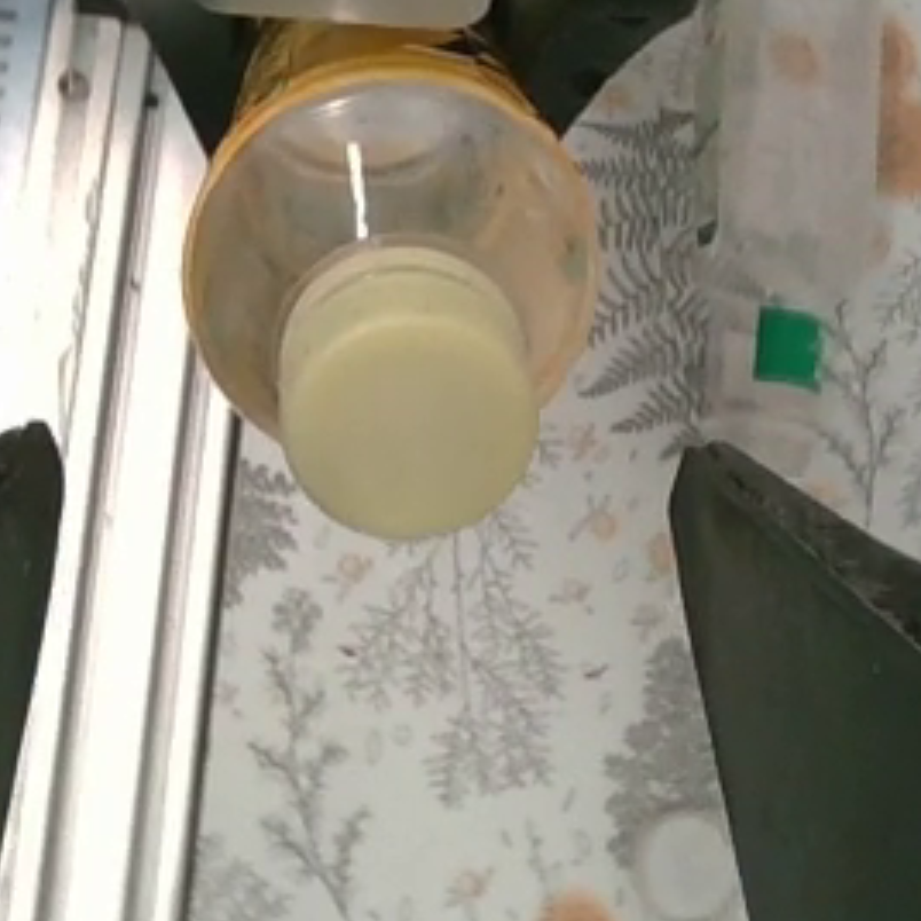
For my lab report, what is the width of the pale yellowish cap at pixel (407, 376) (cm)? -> 3.0 centimetres
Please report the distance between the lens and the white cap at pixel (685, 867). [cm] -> 48.3 centimetres
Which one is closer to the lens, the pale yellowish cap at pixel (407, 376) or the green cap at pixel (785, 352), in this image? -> The pale yellowish cap
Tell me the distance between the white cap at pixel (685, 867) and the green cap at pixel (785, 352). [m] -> 0.188 metres
